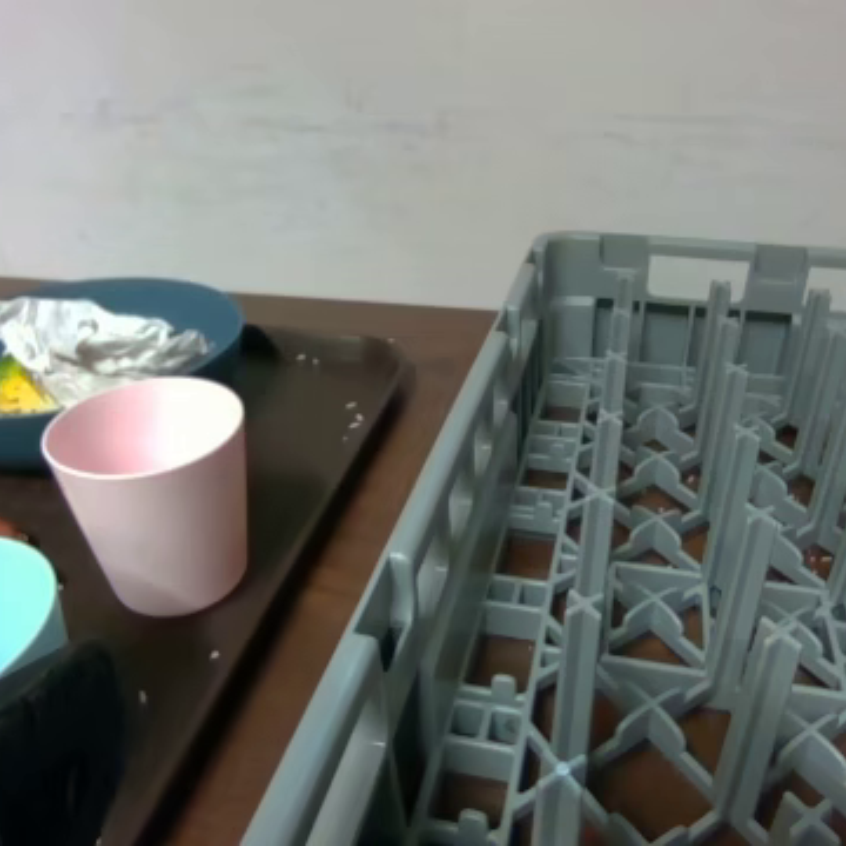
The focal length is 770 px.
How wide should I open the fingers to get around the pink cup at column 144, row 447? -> Somewhere near 7 cm.
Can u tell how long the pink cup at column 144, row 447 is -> 10 cm or so.
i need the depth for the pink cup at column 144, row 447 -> 34 cm or so.
